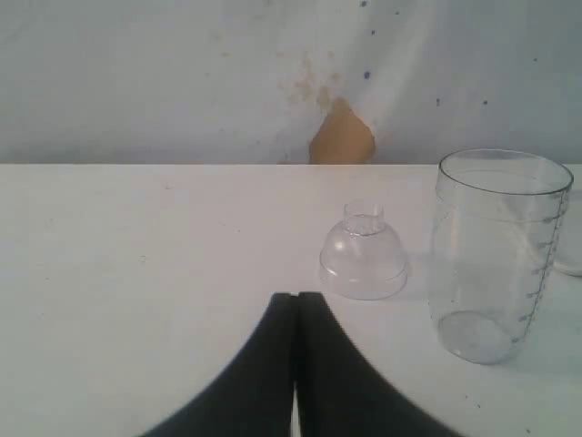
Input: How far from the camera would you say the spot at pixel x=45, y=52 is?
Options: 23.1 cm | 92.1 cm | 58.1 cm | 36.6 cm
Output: 58.1 cm
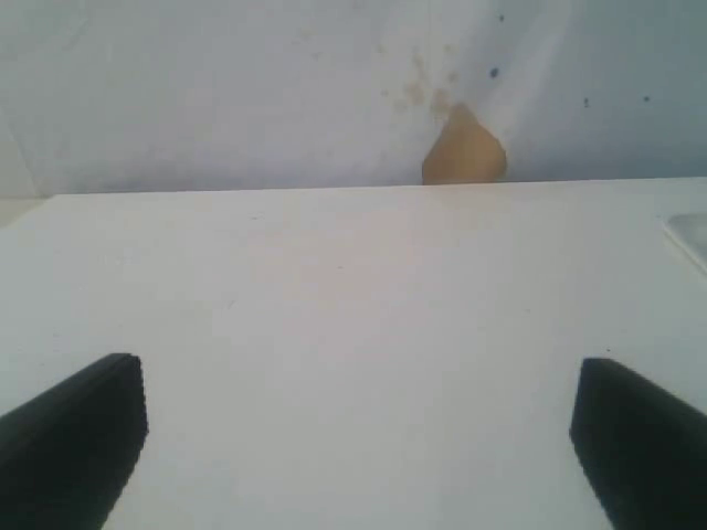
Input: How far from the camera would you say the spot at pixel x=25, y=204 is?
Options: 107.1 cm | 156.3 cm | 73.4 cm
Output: 73.4 cm
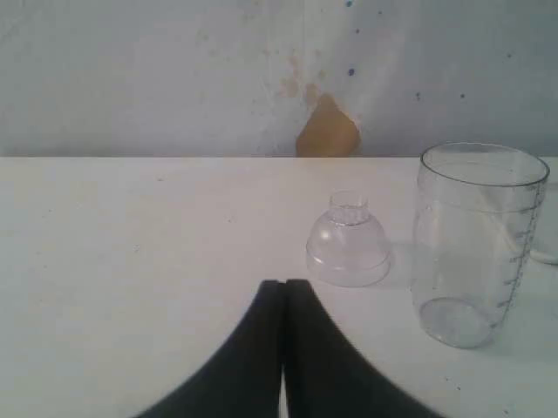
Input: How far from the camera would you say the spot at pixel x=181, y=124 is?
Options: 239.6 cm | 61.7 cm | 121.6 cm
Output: 61.7 cm
